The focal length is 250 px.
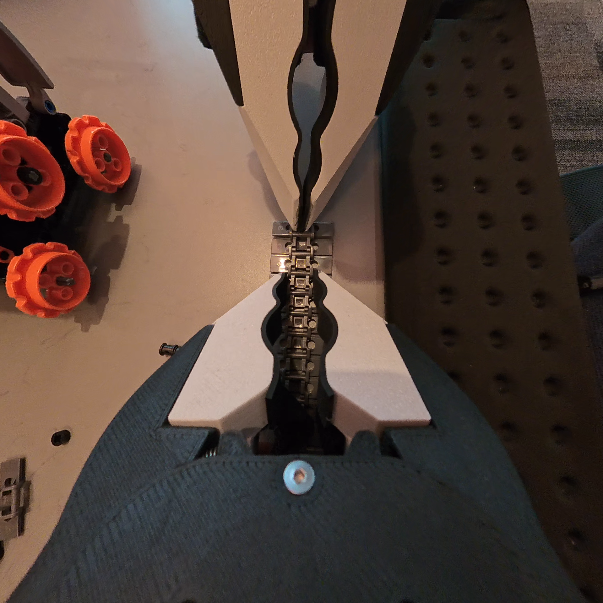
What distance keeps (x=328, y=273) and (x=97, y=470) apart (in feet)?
0.429

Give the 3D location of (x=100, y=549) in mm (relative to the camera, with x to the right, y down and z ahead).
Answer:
(-32, 40, 41)

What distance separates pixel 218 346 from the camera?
3.33 inches

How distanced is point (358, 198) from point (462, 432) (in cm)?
14.5

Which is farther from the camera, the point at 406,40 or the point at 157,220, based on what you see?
the point at 157,220

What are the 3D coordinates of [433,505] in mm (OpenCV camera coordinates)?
(24, 37, 45)

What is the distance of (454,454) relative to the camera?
0.056 metres

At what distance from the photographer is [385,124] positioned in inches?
6.46

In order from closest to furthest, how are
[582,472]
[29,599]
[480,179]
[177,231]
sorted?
[29,599] < [582,472] < [480,179] < [177,231]

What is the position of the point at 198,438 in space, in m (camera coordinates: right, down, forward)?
(-0.024, 0.032, 0.059)

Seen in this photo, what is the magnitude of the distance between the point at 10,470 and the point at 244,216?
0.195 metres

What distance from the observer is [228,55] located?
91 millimetres

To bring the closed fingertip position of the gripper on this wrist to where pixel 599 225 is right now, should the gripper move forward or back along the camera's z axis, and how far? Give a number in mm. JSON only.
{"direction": "forward", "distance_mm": 33}

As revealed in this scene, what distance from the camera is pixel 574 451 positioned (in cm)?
11.6

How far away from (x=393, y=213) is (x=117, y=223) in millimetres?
178

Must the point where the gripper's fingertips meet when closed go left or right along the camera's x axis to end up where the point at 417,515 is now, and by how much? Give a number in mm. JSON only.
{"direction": "right", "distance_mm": 20}

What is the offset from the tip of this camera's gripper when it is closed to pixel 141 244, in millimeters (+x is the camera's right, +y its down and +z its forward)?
(-105, -22, 14)

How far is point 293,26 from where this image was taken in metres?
0.088

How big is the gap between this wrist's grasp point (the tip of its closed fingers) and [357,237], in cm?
4.5

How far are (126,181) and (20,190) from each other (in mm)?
68

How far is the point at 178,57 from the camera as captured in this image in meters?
0.193

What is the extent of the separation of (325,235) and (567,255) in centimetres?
13.0

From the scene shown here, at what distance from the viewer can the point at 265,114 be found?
104 millimetres

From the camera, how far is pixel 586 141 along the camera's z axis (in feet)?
3.326

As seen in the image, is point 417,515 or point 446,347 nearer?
point 417,515

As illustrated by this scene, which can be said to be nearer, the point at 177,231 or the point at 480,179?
the point at 480,179

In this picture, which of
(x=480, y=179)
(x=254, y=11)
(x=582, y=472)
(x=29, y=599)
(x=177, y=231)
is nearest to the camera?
(x=29, y=599)
